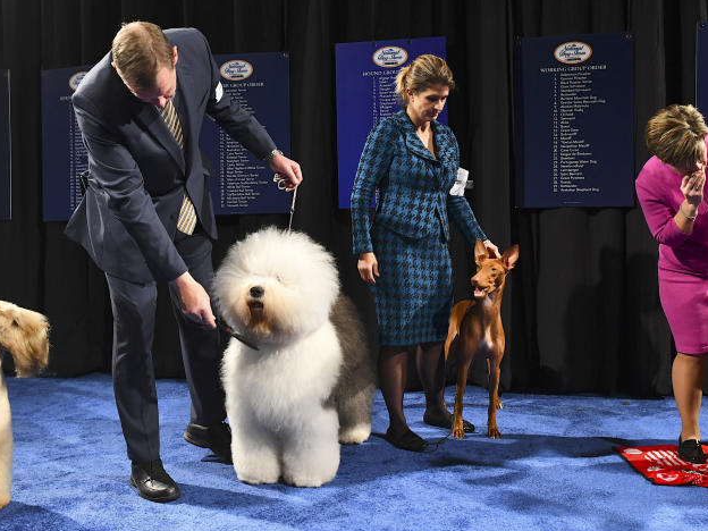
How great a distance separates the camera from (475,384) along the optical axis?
454cm

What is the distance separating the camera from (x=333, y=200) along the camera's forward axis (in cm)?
461

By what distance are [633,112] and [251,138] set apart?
7.84 feet

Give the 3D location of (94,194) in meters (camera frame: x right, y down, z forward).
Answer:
(-0.90, -0.25, 2.58)

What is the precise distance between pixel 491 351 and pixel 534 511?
0.98 metres

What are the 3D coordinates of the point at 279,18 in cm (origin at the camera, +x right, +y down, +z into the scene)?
(-47, -156, 468)

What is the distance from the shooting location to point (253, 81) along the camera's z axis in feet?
15.2

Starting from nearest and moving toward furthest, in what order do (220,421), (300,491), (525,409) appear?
(300,491) < (220,421) < (525,409)

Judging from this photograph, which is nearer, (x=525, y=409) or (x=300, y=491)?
(x=300, y=491)

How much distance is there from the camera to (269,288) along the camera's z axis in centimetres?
256

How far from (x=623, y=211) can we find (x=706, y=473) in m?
1.87

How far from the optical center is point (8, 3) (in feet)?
16.9

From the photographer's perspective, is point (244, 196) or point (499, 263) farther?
point (244, 196)

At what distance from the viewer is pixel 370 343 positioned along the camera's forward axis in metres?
4.60

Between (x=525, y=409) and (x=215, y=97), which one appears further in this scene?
(x=525, y=409)

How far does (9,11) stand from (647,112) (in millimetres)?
4278

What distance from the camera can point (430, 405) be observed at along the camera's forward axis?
367 centimetres

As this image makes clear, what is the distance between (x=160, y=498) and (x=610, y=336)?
8.96ft

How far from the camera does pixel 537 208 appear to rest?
172 inches

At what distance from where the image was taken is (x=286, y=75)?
15.1 ft

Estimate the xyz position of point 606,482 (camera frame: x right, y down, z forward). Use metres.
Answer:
(0.93, 0.80, 2.75)

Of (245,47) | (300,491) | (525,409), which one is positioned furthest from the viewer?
(245,47)

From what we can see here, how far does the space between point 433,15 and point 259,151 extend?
81.0 inches
